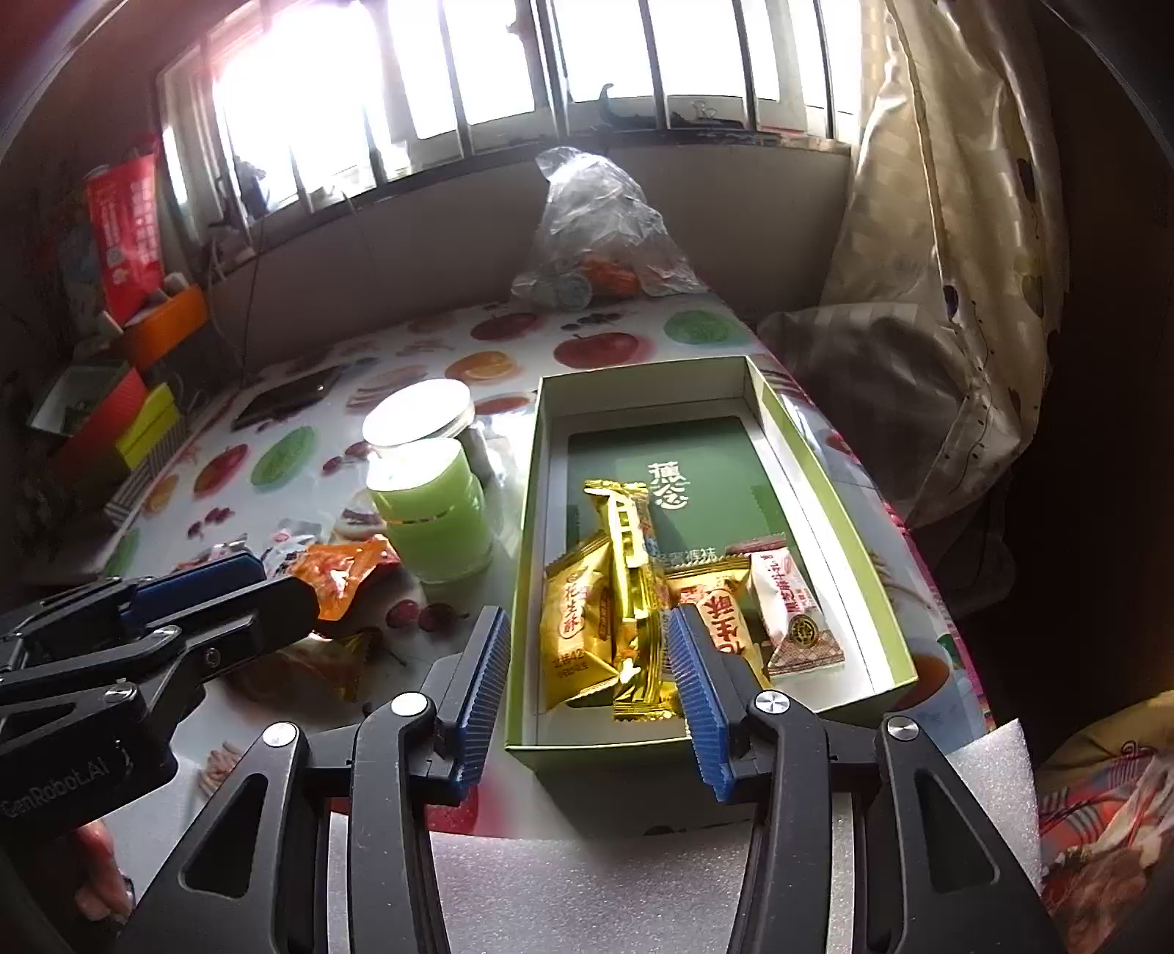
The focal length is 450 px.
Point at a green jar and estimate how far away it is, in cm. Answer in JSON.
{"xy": [425, 492], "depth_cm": 19.6}
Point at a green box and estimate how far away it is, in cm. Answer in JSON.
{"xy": [711, 415], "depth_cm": 30.3}
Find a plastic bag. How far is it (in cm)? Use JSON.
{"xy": [601, 243], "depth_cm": 44.4}
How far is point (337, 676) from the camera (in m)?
0.185
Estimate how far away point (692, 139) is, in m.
0.477
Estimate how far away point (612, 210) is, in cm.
41.6
